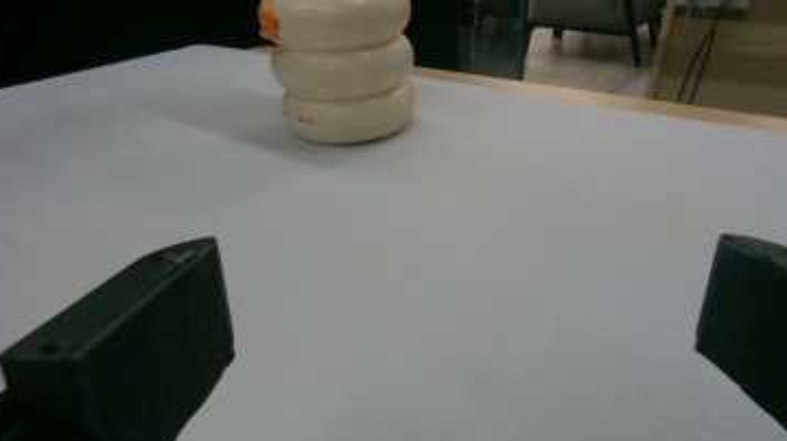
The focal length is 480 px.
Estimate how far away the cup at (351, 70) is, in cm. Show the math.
Actual size ≈ 9.5 cm
Endpoints: (274, 74), (412, 67)
Size in pixels = √((412 - 274)² + (74 - 67)²) = 138 px
Distance = focal length · actual size / size in pixels = 480 · 9.5 / 138 = 33.0 cm
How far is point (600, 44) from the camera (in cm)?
364.3
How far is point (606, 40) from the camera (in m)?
3.73
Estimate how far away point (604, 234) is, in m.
0.24
